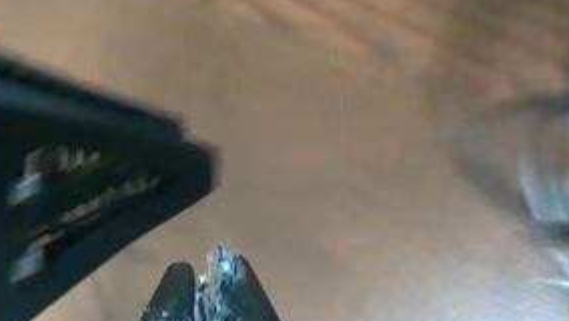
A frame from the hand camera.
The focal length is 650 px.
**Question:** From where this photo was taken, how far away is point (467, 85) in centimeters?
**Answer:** 33.6 centimetres

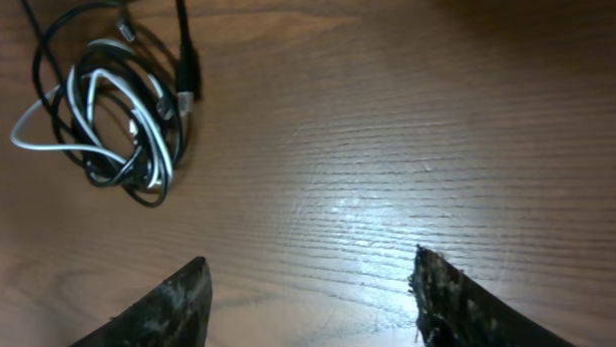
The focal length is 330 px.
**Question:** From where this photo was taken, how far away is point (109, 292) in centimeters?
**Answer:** 33.0 centimetres

